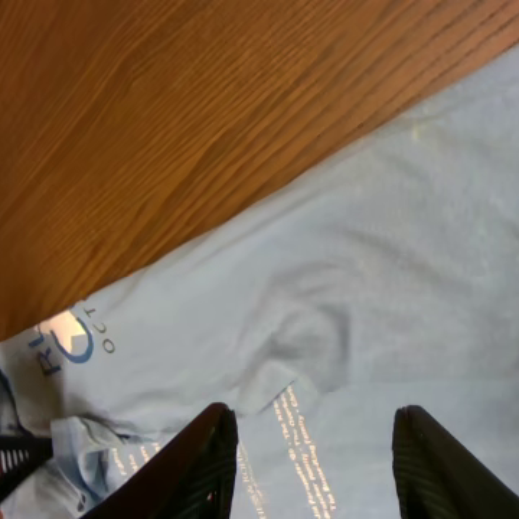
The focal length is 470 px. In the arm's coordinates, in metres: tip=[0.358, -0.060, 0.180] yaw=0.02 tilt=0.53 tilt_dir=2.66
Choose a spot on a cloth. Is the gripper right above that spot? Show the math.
Cloth: at (463, 278)
Spot straight below the gripper: (471, 266)
Offset right in the image ≈ -0.004 m
Offset up in the image ≈ -0.007 m
Image right, in the arm's axes = (cos(yaw), sin(yaw)) = (cos(0.02), sin(0.02)) = (1.000, 0.020)
Image up, in the arm's axes = (-sin(yaw), cos(yaw)) = (-0.020, 1.000)
Move = offset right × image right + offset up × image up = -0.004 × (1.000, 0.020) + (-0.007) × (-0.020, 1.000) = (-0.004, -0.007) m
New position = tip + move = (0.358, -0.060) + (-0.004, -0.007) = (0.354, -0.067) m
Length of the move = √((-0.004)² + (-0.007)²) = 0.008 m
Lined up (within 0.02 m)? 0.008 < 0.02, so yes
